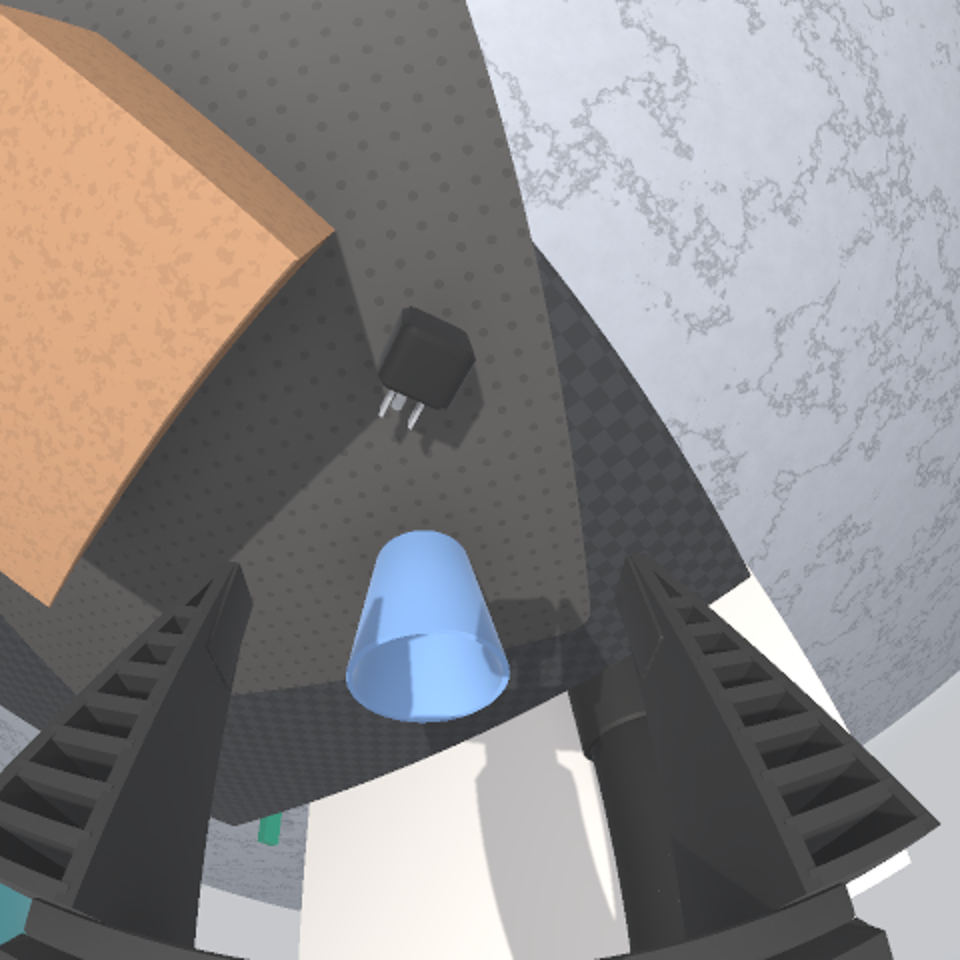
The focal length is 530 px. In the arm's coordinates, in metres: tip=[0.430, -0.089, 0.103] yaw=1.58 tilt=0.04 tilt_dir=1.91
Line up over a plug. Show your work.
Plug: at (425, 363)
Spot straight below the gripper: (419, 387)
Offset right in the image: about 0.002 m
Offset up in the image: about 0.009 m
Image right, in the arm's axes = (cos(yaw), sin(yaw)) = (cos(1.58), sin(1.58)) = (-0.009, 1.000)
Image up, in the arm's axes = (-sin(yaw), cos(yaw)) = (-1.000, -0.009)
Move = offset right * image right + offset up * image up = 0.002 * (-0.009, 1.000) + 0.009 * (-1.000, -0.009) = (-0.009, 0.002) m
New position = tip + move = (0.430, -0.089) + (-0.009, 0.002) = (0.421, -0.087) m
Distance to move = sqrt((-0.009)^2 + 0.002^2) = 0.009 m
Already lined up (within 0.02 m)? 0.009 < 0.02, so yes
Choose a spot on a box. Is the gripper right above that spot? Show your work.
Box: at (55, 287)
Spot straight below the gripper: (419, 387)
Offset right in the image: about -0.107 m
Offset up in the image: about 0.059 m
Image right, in the arm's axes = (cos(yaw), sin(yaw)) = (cos(1.58), sin(1.58)) = (-0.009, 1.000)
Image up, in the arm's axes = (-sin(yaw), cos(yaw)) = (-1.000, -0.009)
Move = offset right * image right + offset up * image up = -0.107 * (-0.009, 1.000) + 0.059 * (-1.000, -0.009) = (-0.058, -0.108) m
New position = tip + move = (0.430, -0.089) + (-0.058, -0.108) = (0.372, -0.197) m
Distance to move = sqrt((-0.058)^2 + (-0.108)^2) = 0.123 m
Lined up (within 0.02 m)? 0.123 >= 0.02, so no
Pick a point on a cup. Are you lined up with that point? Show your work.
Cup: at (425, 667)
Spot straight below the gripper: (419, 387)
Offset right in the image: about -0.002 m
Offset up in the image: about -0.148 m
Image right, in the arm's axes = (cos(yaw), sin(yaw)) = (cos(1.58), sin(1.58)) = (-0.009, 1.000)
Image up, in the arm's axes = (-sin(yaw), cos(yaw)) = (-1.000, -0.009)
Move = offset right * image right + offset up * image up = -0.002 * (-0.009, 1.000) + (-0.148) * (-1.000, -0.009) = (0.148, -0.001) m
New position = tip + move = (0.430, -0.089) + (0.148, -0.001) = (0.578, -0.090) m
Distance to move = sqrt(0.148^2 + (-0.001)^2) = 0.148 m
Lined up (within 0.02 m)? 0.148 >= 0.02, so no
